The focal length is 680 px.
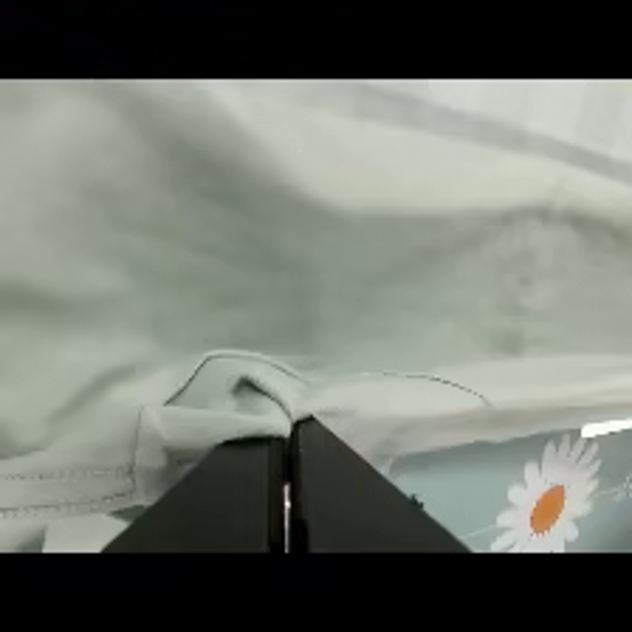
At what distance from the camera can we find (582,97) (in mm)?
359

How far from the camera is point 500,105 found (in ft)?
1.079

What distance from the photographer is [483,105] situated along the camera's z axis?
323mm

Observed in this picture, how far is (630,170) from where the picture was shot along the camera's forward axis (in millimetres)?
386

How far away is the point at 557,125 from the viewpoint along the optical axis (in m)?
0.352

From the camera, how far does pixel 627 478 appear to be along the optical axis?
0.521 meters

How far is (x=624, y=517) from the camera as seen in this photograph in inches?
21.23
